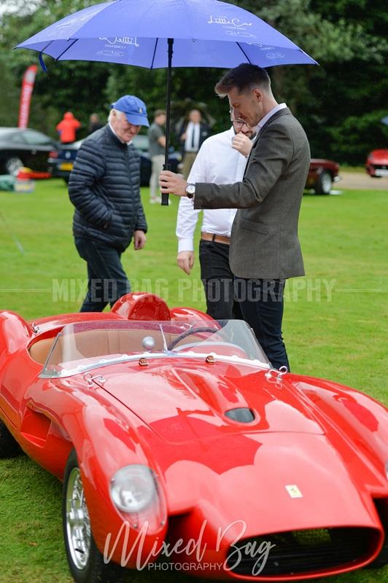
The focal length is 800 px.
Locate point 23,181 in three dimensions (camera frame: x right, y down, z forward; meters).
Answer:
(-4.55, -2.93, 21.48)

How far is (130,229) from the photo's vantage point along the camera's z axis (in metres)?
6.87

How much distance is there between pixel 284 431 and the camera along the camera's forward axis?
345 centimetres

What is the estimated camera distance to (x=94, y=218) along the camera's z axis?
655 cm

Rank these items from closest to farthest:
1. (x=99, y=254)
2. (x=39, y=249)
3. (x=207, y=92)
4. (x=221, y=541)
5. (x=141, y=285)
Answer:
(x=221, y=541)
(x=99, y=254)
(x=141, y=285)
(x=39, y=249)
(x=207, y=92)

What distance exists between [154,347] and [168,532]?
4.26ft

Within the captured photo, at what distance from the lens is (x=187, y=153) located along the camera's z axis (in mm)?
19641

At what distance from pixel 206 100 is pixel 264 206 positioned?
28.0m

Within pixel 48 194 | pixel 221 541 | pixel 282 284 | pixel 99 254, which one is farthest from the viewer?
pixel 48 194

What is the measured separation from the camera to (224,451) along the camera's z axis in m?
3.25

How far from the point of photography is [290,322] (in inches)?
335

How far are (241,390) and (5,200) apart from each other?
1739cm

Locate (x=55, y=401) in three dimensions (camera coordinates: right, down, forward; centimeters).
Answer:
(-65, 52, 380)

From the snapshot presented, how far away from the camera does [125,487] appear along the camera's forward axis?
3055mm

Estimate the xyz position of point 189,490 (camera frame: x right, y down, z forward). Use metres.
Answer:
(-0.02, 0.76, 3.06)

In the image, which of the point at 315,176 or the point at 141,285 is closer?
the point at 141,285

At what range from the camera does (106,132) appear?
262 inches

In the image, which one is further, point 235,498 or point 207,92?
point 207,92

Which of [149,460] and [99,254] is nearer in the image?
[149,460]

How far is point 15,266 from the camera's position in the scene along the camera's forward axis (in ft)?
37.5

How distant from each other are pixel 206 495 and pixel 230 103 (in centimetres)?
240

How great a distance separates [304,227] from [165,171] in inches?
440

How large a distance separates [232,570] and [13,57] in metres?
36.3
